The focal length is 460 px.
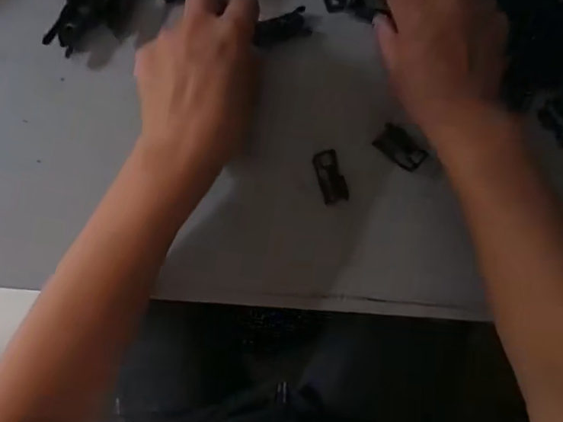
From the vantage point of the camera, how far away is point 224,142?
0.29m

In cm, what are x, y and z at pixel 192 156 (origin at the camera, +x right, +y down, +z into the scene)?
(-5.4, -3.3, 27.9)

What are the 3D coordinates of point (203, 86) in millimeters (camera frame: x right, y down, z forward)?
(-47, -74, 281)

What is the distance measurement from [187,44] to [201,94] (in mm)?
31

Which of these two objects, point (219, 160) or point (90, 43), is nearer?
point (219, 160)

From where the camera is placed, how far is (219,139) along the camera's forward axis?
0.947 ft

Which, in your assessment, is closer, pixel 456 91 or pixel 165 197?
pixel 165 197

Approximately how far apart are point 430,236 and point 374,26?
0.550ft

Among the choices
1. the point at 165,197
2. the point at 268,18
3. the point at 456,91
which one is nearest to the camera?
the point at 165,197

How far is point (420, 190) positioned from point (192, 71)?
0.19 meters

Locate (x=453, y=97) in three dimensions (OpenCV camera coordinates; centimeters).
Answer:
(11.6, -7.6, 32.0)

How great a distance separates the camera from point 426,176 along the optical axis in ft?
1.18

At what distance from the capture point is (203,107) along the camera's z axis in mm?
280

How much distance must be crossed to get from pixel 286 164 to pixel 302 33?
0.10 metres

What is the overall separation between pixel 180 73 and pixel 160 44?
24 millimetres

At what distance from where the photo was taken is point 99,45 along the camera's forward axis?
0.34m

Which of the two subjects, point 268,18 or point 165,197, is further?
point 268,18

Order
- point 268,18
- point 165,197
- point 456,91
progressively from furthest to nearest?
point 268,18
point 456,91
point 165,197

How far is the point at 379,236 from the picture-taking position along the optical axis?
0.37 m

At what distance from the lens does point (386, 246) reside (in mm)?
370

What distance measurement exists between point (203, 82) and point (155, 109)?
0.111 feet

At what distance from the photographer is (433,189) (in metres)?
0.36

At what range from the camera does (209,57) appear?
0.28 m
